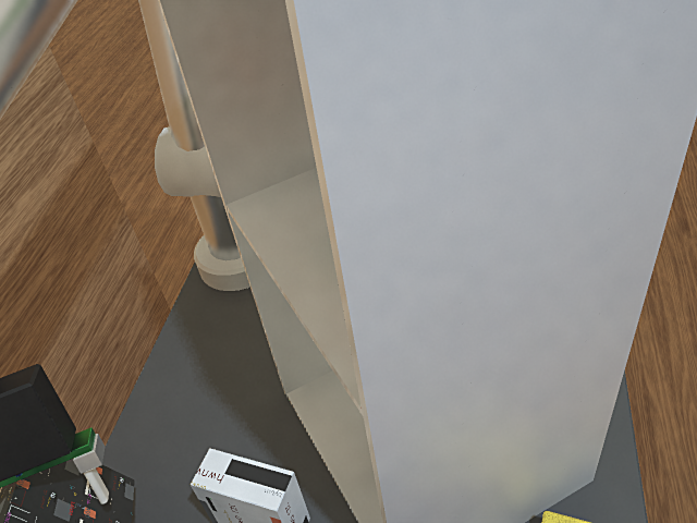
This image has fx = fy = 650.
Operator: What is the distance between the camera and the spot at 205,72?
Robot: ~42 cm
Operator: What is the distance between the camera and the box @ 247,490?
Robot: ~50 cm
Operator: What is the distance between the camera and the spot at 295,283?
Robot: ~42 cm
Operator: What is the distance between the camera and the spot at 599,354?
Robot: ~42 cm
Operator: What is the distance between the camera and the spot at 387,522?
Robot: ~42 cm
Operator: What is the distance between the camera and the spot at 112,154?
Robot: ~252 cm
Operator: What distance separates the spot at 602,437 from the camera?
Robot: ~51 cm
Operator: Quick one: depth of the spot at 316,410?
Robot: ~64 cm
